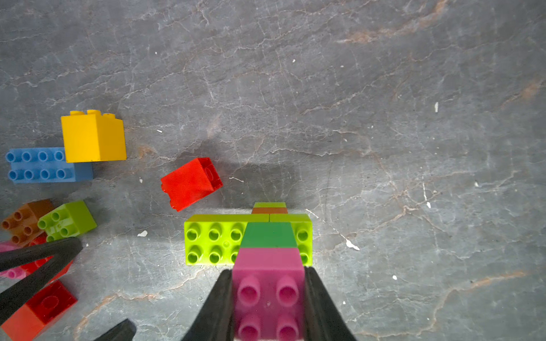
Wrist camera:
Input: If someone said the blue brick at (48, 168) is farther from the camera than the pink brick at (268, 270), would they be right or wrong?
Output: right
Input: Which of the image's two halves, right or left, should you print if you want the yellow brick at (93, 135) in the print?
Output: left
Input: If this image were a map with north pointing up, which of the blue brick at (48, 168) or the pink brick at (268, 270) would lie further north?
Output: the blue brick
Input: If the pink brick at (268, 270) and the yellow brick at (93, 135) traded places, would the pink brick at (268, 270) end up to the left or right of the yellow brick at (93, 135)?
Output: left
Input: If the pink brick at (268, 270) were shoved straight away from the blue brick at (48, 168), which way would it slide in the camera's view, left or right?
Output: right
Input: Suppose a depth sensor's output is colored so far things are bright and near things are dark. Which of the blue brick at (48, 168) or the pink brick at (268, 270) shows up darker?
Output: the pink brick
